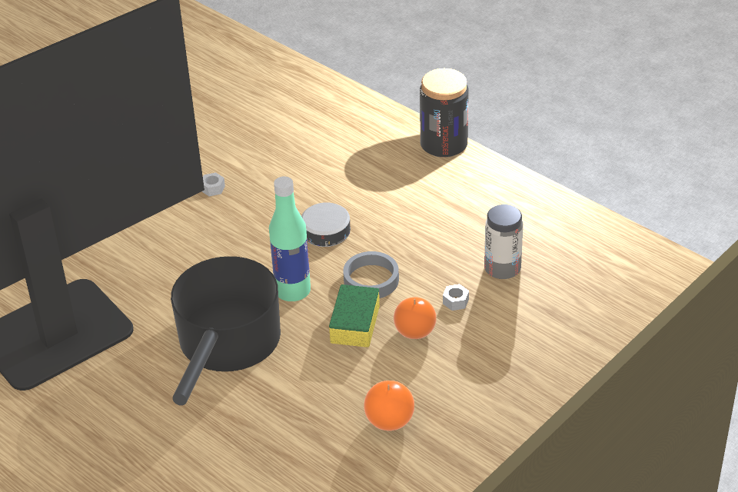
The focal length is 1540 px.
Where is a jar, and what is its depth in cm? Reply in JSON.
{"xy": [503, 241], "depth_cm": 251.3}
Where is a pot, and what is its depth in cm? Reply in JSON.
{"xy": [223, 307], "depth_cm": 254.2}
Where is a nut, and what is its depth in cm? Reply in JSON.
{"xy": [455, 292], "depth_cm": 254.3}
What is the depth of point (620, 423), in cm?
236.7
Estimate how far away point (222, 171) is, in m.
2.81
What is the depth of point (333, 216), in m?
2.66
